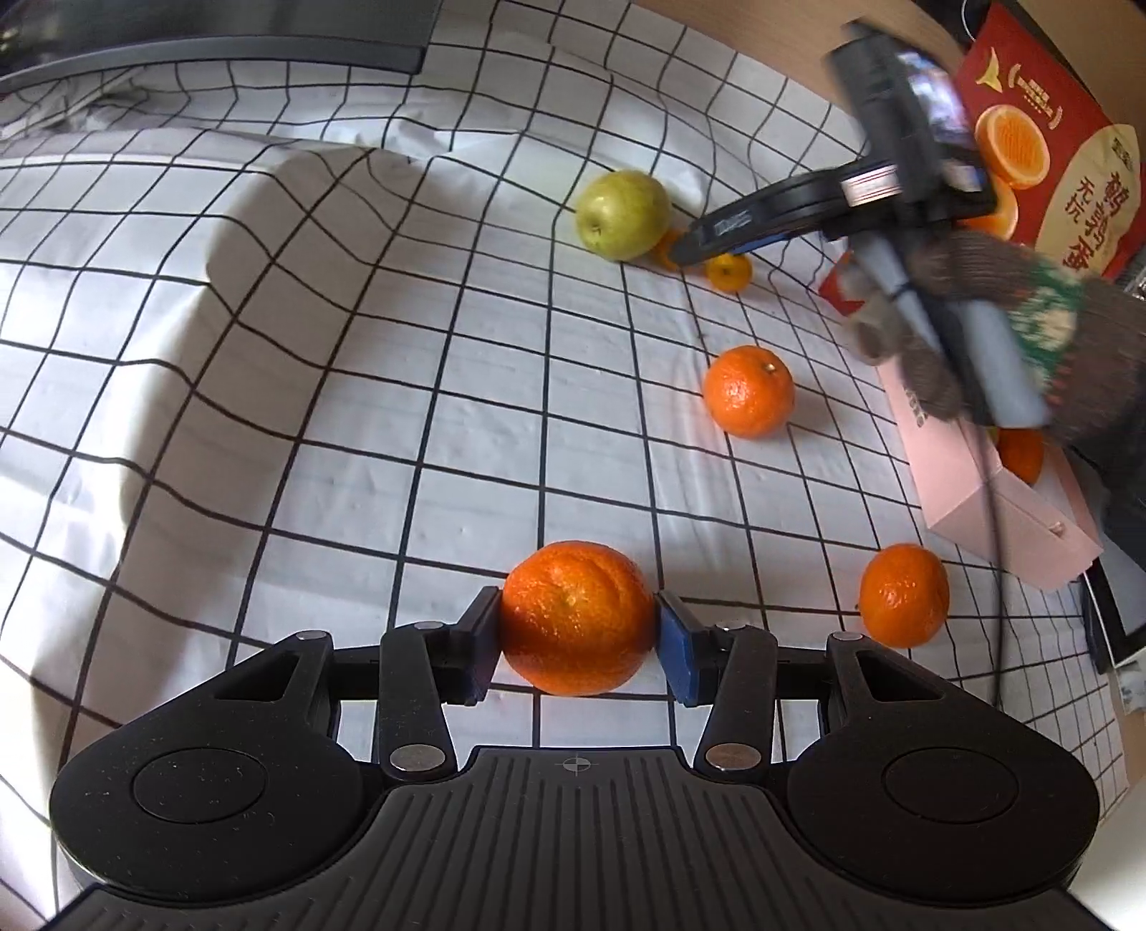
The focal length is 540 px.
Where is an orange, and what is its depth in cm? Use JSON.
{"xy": [579, 625], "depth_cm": 12.5}
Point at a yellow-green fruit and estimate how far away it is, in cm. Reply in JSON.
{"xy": [627, 208], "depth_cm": 29.4}
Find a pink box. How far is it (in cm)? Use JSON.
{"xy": [945, 473], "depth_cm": 28.5}
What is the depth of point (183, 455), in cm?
14.8
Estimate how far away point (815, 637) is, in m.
0.209
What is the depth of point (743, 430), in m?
0.251
